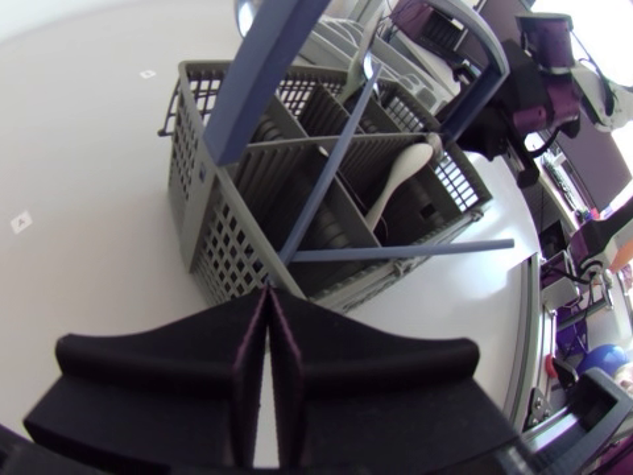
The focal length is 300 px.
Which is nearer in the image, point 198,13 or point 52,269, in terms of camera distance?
point 52,269

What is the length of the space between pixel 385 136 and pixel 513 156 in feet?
0.436

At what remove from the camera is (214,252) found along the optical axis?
0.168m

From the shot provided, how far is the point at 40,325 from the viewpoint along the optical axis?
12.8 cm

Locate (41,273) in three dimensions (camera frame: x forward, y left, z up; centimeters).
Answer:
(14.2, 18.9, -3.1)

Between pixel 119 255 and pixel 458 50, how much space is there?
1321mm

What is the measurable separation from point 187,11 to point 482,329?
711mm

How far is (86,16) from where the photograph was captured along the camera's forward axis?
28.8cm

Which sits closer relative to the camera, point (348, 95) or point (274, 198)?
point (274, 198)

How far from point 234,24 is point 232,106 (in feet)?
1.562

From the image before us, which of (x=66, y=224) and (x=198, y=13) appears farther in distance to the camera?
(x=198, y=13)

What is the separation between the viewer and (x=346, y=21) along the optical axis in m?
0.556

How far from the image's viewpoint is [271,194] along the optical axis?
20.1 centimetres

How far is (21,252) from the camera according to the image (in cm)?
13.8

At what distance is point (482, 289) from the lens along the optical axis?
366 mm

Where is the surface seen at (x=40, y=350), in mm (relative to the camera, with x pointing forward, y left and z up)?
(121, 172, -80)

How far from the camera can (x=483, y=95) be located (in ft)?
0.721

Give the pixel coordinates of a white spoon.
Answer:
[401,168]
